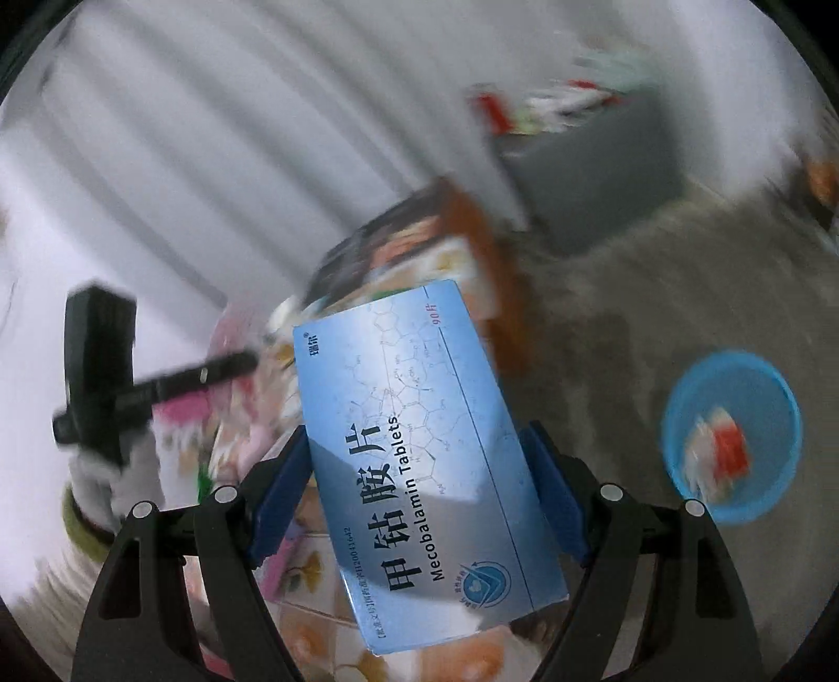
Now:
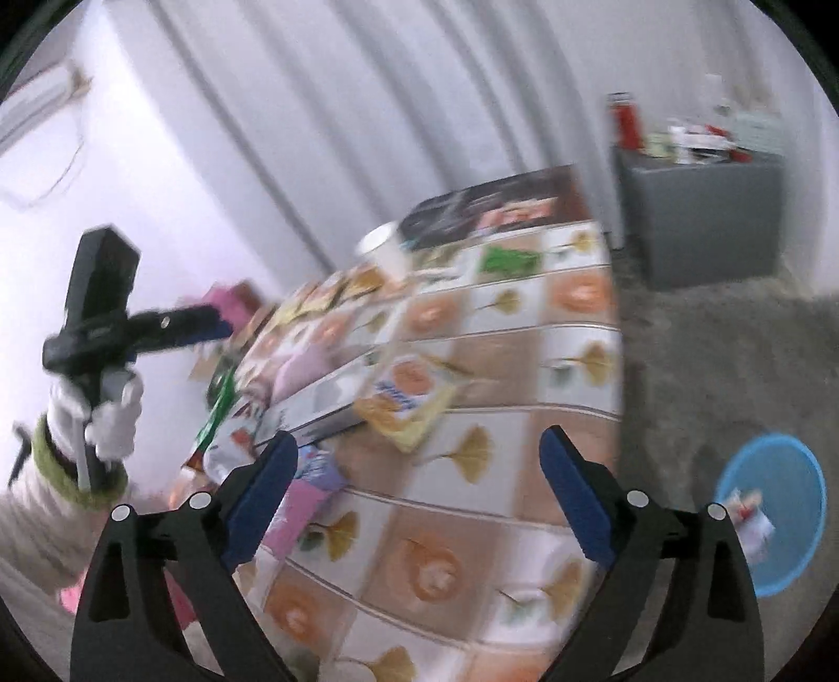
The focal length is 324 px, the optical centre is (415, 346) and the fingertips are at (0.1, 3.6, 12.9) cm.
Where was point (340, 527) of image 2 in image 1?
[309, 566]
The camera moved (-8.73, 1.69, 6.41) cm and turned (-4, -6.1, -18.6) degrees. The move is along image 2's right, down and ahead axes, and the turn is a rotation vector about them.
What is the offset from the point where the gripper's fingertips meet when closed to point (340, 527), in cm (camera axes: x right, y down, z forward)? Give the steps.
In image 1: (309, 566)
Lens distortion: too large to triangulate
Estimated depth ~ 25.4 cm
Right of the camera ~ -6.8 cm
Down from the camera ~ 16.3 cm
Offset = (right, down, depth) - fingertips = (-6.8, 16.3, 25.4) - (0.1, 3.6, 12.9) = (-6.9, 12.7, 12.5) cm
Between the fingers? no
